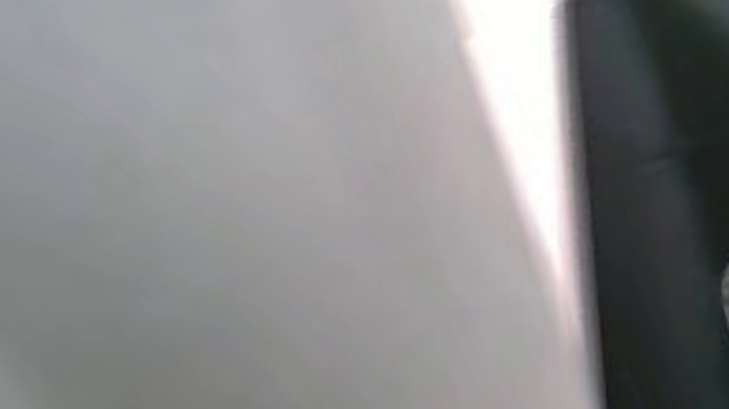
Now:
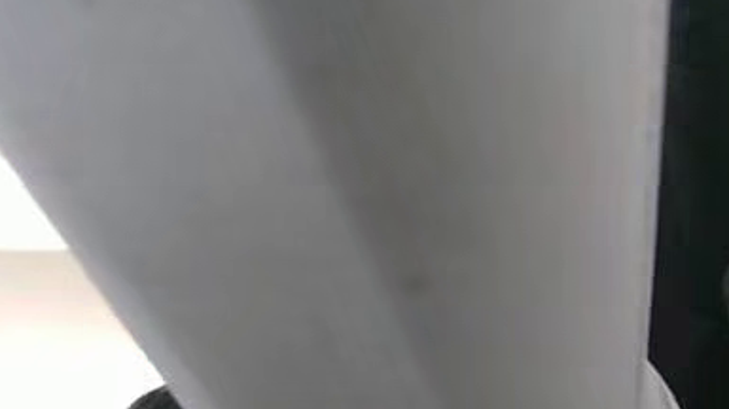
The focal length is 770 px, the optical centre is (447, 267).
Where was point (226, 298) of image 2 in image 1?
out of view
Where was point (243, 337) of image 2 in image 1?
out of view
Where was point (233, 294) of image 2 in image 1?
out of view
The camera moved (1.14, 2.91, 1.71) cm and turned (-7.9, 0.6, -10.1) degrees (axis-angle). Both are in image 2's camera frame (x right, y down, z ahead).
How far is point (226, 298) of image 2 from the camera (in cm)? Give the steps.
Match in image 1: out of view, so can't triangulate
Depth ≈ 5.1 cm
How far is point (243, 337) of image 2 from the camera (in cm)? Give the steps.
Match in image 1: out of view, so can't triangulate
Depth ≈ 5.3 cm
